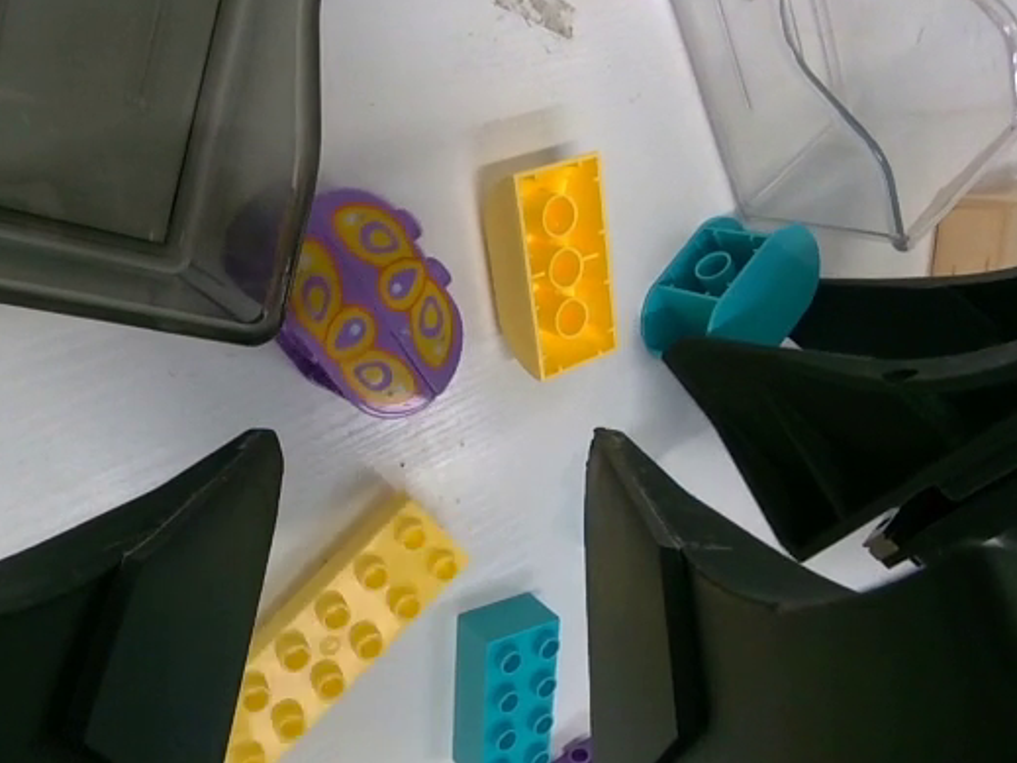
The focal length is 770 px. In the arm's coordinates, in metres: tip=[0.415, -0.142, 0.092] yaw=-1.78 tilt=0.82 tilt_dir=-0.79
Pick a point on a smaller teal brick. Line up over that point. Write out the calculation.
Smaller teal brick: at (508, 638)
Going straight down, the gripper lands at: (274, 371)
Gap right in the picture ≈ 0.074 m
Gap up in the picture ≈ -0.099 m
Picture right, in the arm's axes = (cos(yaw), sin(yaw)) = (cos(-1.78), sin(-1.78)) = (-0.208, -0.978)
Picture up, in the arm's axes = (-sin(yaw), cos(yaw)) = (0.978, -0.208)
Move = gap right × picture right + gap up × picture up = 0.074 × (-0.208, -0.978) + (-0.099) × (0.978, -0.208) = (-0.112, -0.052) m
Target = tip + move = (0.415, -0.142) + (-0.112, -0.052) = (0.303, -0.194) m
Length of the move = √((-0.112)² + (-0.052)²) = 0.123 m
Lined up to begin with (within 0.02 m)? 0.123 ≥ 0.02, so no
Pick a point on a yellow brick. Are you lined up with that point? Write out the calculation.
Yellow brick: at (394, 559)
Going straight down, the gripper lands at: (274, 371)
Gap right in the picture ≈ 0.035 m
Gap up in the picture ≈ -0.063 m
Picture right, in the arm's axes = (cos(yaw), sin(yaw)) = (cos(-1.78), sin(-1.78)) = (-0.208, -0.978)
Picture up, in the arm's axes = (-sin(yaw), cos(yaw)) = (0.978, -0.208)
Move = gap right × picture right + gap up × picture up = 0.035 × (-0.208, -0.978) + (-0.063) × (0.978, -0.208) = (-0.069, -0.021) m
Target = tip + move = (0.415, -0.142) + (-0.069, -0.021) = (0.346, -0.163) m
Length of the move = √((-0.069)² + (-0.021)²) = 0.072 m
Lined up (within 0.02 m)? 0.072 ≥ 0.02, so no
